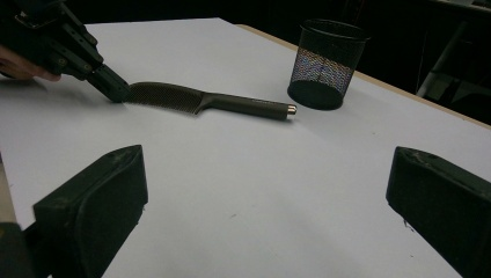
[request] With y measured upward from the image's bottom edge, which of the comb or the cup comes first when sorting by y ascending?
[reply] the comb
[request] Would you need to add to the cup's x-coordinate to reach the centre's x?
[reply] no
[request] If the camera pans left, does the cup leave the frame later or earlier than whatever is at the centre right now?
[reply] earlier
